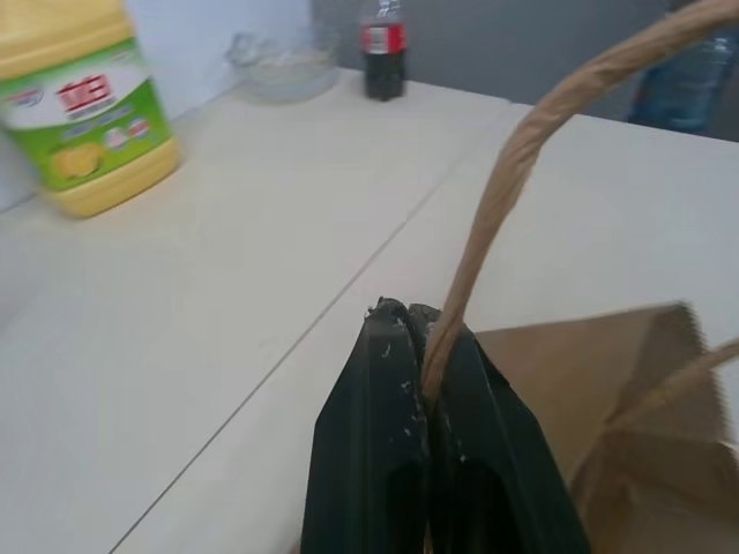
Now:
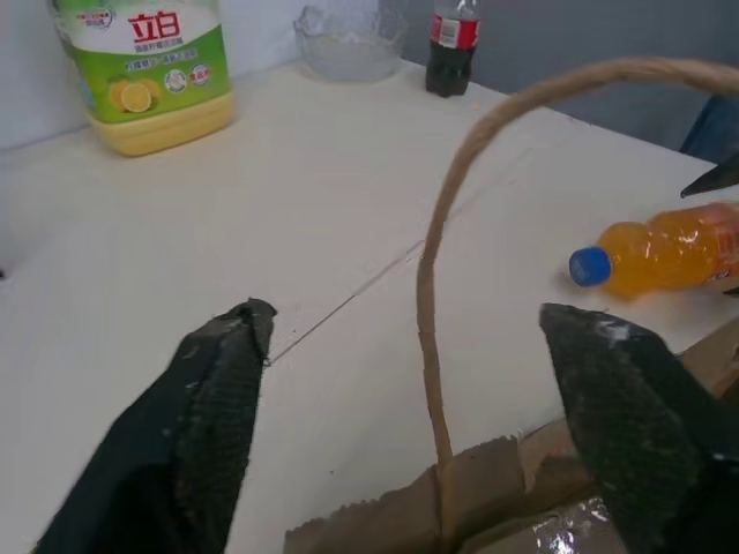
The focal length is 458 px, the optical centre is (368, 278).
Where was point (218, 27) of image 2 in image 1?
[148, 79]
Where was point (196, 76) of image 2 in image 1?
[135, 130]
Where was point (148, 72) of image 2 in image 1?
[86, 136]
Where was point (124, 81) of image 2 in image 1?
[64, 150]
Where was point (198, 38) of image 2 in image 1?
[129, 95]
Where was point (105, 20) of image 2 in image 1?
[34, 97]
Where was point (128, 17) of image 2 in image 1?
[56, 90]
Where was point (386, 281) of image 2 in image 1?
[343, 301]
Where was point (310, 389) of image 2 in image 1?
[281, 421]
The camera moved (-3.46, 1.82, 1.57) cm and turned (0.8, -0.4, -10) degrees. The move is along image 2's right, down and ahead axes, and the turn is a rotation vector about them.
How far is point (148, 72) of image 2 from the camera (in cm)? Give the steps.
In image 1: (86, 136)
Lens distortion: small
Without the rotation = (86, 136) rotated by (-0.8, 0.4, 10) degrees = (120, 97)
Disparity in x = 120 - 148 = -28 px
Pixels from centre = 120 - 368 = -248 px
Depth = (focal length × move right - pixels from centre × move ahead) / disparity = (458 × (-3.46) - (-248) × 1.57) / (-28) = (-1584.68 - (-389.36)) / (-28) = -1195.32 / (-28) = 42.7 cm
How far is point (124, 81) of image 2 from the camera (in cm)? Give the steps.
In image 1: (64, 150)
Lens distortion: small
Without the rotation = (64, 150) rotated by (-0.8, 0.4, 10) degrees = (96, 107)
Disparity in x = 96 - 124 = -28 px
Pixels from centre = 96 - 368 = -272 px
Depth = (focal length × move right - pixels from centre × move ahead) / disparity = (458 × (-3.46) - (-272) × 1.57) / (-28) = (-1584.68 - (-427.04)) / (-28) = -1157.64 / (-28) = 41.3 cm
